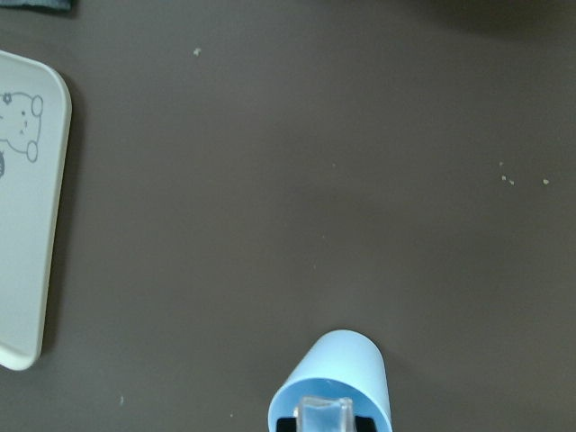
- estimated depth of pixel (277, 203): 0.320 metres
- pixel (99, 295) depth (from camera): 0.387 metres
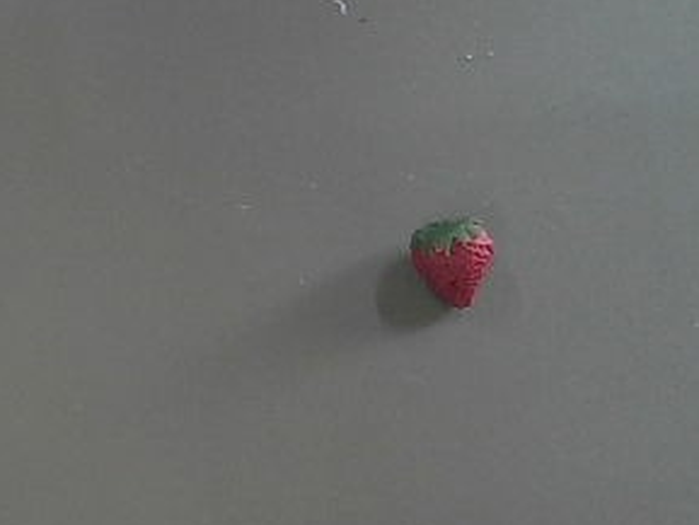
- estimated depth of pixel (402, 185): 0.495 metres
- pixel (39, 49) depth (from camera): 0.482 metres
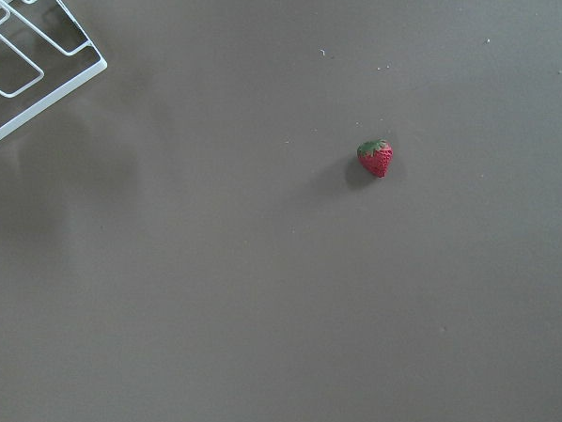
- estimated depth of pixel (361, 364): 0.404 metres
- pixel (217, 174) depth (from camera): 0.436 metres
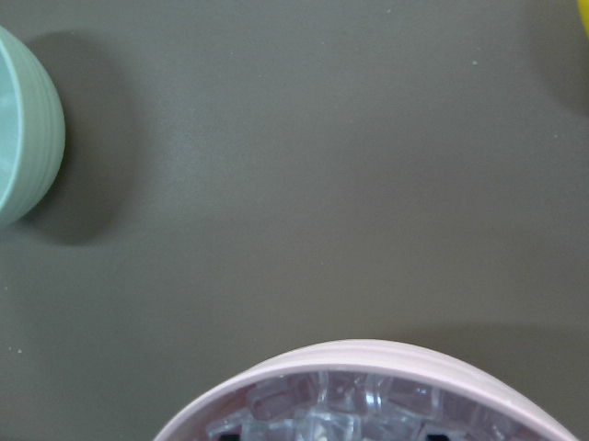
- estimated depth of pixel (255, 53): 0.235 metres
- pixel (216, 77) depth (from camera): 0.243 metres
